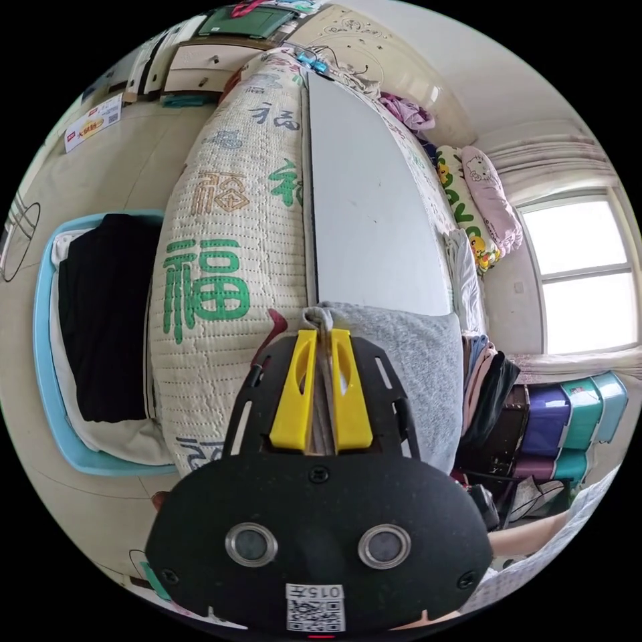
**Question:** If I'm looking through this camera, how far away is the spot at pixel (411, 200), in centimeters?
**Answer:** 37.4 centimeters.

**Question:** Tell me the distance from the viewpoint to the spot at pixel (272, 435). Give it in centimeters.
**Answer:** 6.1 centimeters.

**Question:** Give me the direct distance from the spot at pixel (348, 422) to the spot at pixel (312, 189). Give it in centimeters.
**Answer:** 25.1 centimeters.

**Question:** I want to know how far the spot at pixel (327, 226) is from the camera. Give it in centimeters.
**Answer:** 20.3 centimeters.

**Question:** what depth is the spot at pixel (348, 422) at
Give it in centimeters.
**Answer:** 6.6 centimeters.

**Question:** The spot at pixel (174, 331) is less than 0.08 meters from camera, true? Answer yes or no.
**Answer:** No.

